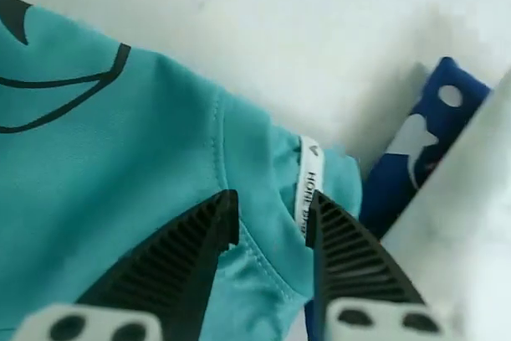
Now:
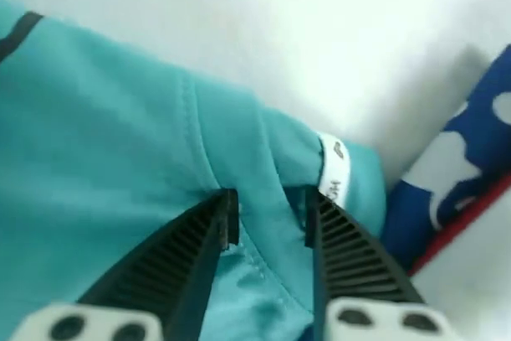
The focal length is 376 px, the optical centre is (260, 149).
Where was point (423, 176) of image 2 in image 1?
[401, 146]
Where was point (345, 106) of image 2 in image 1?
[340, 102]
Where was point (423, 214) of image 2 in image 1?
[403, 172]
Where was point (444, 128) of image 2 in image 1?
[409, 113]
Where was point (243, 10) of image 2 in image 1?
[269, 32]
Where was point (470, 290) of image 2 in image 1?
[446, 196]
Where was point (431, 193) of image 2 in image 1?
[407, 156]
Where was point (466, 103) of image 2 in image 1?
[419, 97]
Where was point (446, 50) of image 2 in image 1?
[403, 64]
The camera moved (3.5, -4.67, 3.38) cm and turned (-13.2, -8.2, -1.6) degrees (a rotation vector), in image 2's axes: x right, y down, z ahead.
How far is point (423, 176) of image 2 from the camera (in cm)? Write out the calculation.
In image 1: (401, 146)
Lens distortion: small
Without the rotation = (401, 146) rotated by (13.2, 8.2, 1.6) degrees = (473, 59)
Shift in y = 59 − 176 = -117 px
Pixels from centre = 59 − 149 = -90 px
Depth = (focal length × move down − pixels from centre × move ahead) ÷ shift = (376 × (-4.67) − (-90) × 3.38) ÷ (-117) = (-1755.92 − (-304.2)) ÷ (-117) = -1451.72 ÷ (-117) = 12.4 cm
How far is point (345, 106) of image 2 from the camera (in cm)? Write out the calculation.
In image 1: (340, 102)
Lens distortion: small
Without the rotation = (340, 102) rotated by (13.2, 8.2, 1.6) degrees = (408, 9)
Shift in y = 9 − 106 = -97 px
Pixels from centre = 9 − 149 = -140 px
Depth = (focal length × move down − pixels from centre × move ahead) ÷ shift = (376 × (-4.67) − (-140) × 3.38) ÷ (-97) = (-1755.92 − (-473.2)) ÷ (-97) = -1282.72 ÷ (-97) = 13.2 cm
